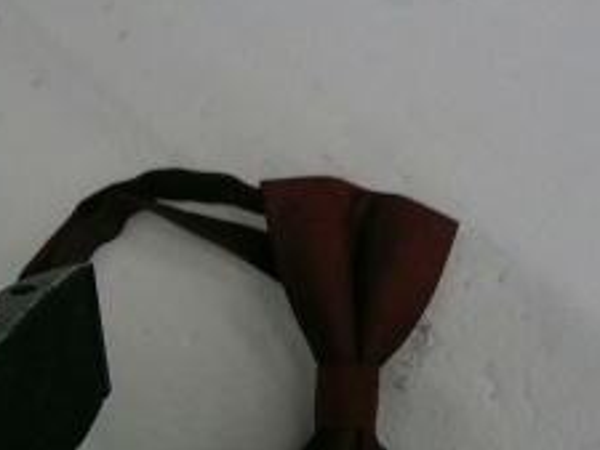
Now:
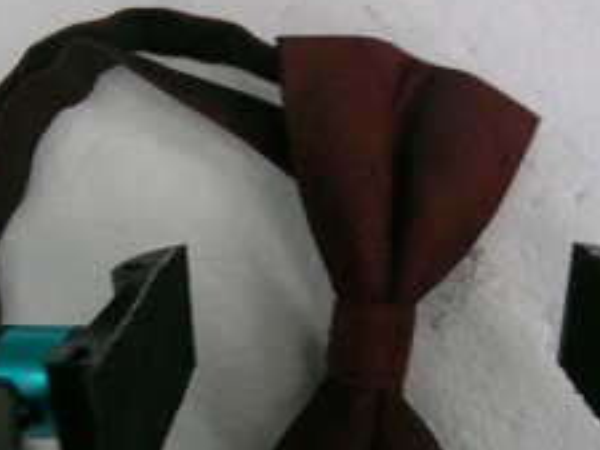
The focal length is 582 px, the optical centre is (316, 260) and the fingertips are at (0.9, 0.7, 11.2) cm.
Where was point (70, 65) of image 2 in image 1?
[109, 212]
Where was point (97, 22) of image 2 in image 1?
[129, 181]
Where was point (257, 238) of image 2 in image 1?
[254, 330]
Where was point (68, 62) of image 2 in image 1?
[107, 210]
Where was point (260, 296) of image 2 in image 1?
[258, 375]
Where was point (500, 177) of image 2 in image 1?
[433, 266]
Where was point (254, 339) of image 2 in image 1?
[257, 409]
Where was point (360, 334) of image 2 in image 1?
[337, 387]
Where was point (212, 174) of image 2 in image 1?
[216, 285]
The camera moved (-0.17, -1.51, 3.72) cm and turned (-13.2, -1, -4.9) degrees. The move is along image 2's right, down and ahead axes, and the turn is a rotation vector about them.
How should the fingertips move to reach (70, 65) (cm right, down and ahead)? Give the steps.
Match in image 1: (109, 212)
Lens distortion: small
Without the rotation = (109, 212) rotated by (13.2, 1, 4.9) degrees = (121, 54)
Disparity in x = 121 − 70 = 51 px
Pixels from centre = 121 − 316 = -195 px
Depth = (focal length × move right − pixels from centre × move ahead) / disparity = (582 × (-0.17) − (-195) × 3.72) / 51 = (-98.94 − (-725.4)) / 51 = 626.46 / 51 = 12.3 cm
Right of the camera = (x − centre x) × depth / focal length = (70 − 316) × 12.3 / 582 = -5.2 cm
Down from the camera = (y − centre y) × depth / focal length = (65 − 260) × 12.3 / 582 = -4.1 cm
From the fingertips = (right, down, depth) − fingertips = (-5.2, -4.1, 12.3) − (0.9, 0.7, 11.2) = (-6.1, -4.8, 1.1) cm
Between the fingers? no
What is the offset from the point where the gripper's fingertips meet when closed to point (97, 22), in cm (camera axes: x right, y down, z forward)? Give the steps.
Match in image 1: (129, 181)
Lens distortion: small
Without the rotation = (129, 181) rotated by (13.2, 1, 4.9) degrees = (142, 22)
Disparity in x = 142 − 97 = 45 px
Pixels from centre = 142 − 316 = -174 px
Depth = (focal length × move right − pixels from centre × move ahead) / disparity = (582 × (-0.17) − (-174) × 3.72) / 45 = (-98.94 − (-647.28)) / 45 = 548.34 / 45 = 12.2 cm
Right of the camera = (x − centre x) × depth / focal length = (97 − 316) × 12.2 / 582 = -4.6 cm
Down from the camera = (y − centre y) × depth / focal length = (22 − 260) × 12.2 / 582 = -5.0 cm
From the fingertips = (right, down, depth) − fingertips = (-4.6, -5.0, 12.2) − (0.9, 0.7, 11.2) = (-5.5, -5.7, 1.0) cm
Between the fingers? no
